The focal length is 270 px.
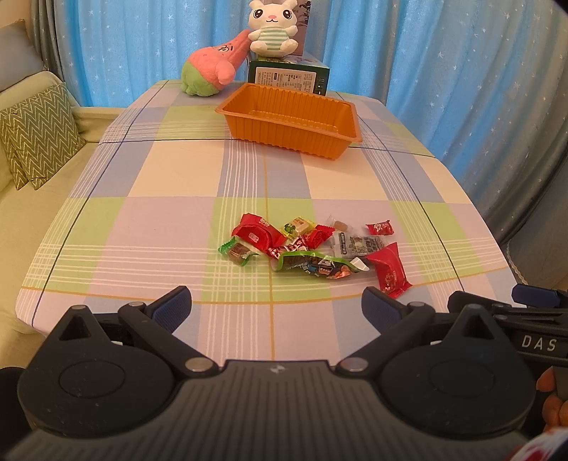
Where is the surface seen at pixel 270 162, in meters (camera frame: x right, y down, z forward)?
(-0.011, -0.111, 0.473)

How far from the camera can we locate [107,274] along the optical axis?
10.90 inches

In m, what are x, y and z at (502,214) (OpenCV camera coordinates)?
(1.190, -0.049, 1.018)

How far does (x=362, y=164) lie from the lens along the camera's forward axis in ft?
1.679

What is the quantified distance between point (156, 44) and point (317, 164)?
94.7cm

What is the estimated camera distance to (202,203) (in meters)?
0.381

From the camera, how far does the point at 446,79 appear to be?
73.3 centimetres

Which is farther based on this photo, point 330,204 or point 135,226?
point 330,204

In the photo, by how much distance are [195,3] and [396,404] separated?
1117mm

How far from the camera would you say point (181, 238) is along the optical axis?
0.333 metres

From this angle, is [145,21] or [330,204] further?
[145,21]

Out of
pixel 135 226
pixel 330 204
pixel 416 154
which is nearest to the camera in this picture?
pixel 135 226

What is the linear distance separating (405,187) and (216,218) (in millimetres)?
363

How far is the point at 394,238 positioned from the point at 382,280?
0.333 ft

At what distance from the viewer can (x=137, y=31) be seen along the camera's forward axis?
0.801m

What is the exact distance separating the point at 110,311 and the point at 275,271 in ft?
0.671

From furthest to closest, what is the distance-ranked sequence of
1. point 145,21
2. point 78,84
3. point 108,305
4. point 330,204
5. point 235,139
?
point 78,84, point 145,21, point 235,139, point 330,204, point 108,305

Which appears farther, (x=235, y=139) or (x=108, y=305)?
(x=235, y=139)

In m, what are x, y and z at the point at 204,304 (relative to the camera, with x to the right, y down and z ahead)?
(-0.080, 0.089, 0.276)

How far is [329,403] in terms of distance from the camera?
0.153ft

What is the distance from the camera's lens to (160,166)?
16.97 inches

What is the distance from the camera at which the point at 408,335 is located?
0.071m

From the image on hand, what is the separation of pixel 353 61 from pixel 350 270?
891 millimetres
